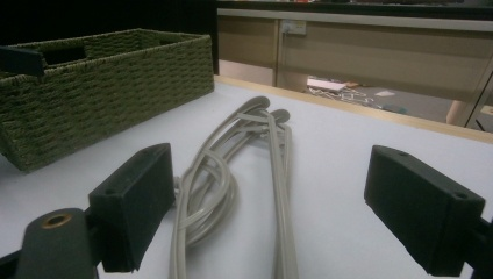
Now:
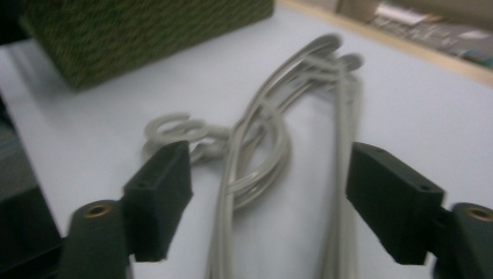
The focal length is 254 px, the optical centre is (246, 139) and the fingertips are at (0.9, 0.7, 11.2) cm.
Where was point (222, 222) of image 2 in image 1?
[176, 255]
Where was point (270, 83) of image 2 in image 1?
[213, 138]
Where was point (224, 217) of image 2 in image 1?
[178, 250]
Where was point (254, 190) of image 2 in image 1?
[203, 225]
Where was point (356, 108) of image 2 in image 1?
[288, 150]
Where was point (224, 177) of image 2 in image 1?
[177, 215]
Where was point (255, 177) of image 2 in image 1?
[203, 211]
